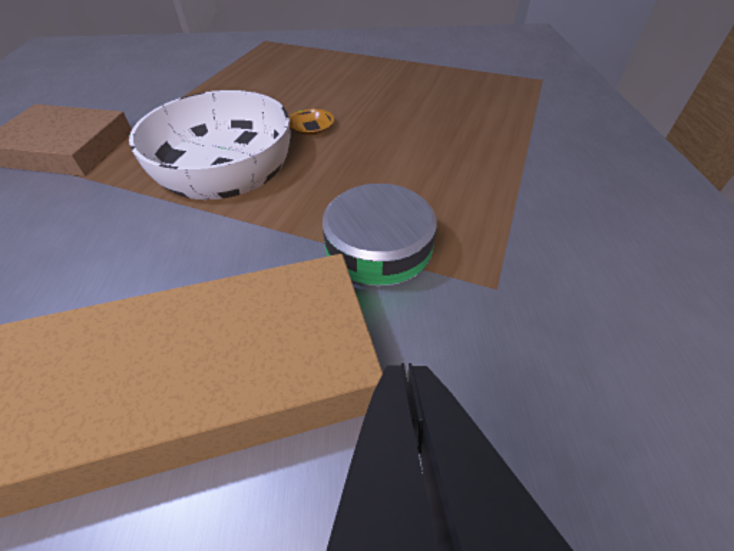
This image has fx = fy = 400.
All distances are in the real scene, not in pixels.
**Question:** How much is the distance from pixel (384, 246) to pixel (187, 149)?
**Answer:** roughly 27 cm

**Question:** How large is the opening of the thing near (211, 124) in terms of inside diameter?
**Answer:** roughly 14 cm

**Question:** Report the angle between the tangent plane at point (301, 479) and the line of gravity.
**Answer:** roughly 90°

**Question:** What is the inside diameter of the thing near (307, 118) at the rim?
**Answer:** roughly 5 cm

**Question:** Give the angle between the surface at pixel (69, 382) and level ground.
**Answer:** roughly 0°

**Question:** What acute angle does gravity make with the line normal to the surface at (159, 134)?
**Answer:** roughly 76°

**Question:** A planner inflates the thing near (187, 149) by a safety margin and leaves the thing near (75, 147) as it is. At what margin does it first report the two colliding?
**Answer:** roughly 5 cm

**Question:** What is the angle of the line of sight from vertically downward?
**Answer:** roughly 41°

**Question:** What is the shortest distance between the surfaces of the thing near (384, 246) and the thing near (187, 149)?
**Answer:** roughly 8 cm

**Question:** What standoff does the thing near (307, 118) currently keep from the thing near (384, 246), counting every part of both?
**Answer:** roughly 14 cm

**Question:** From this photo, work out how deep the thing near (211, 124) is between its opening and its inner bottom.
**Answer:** roughly 4 cm

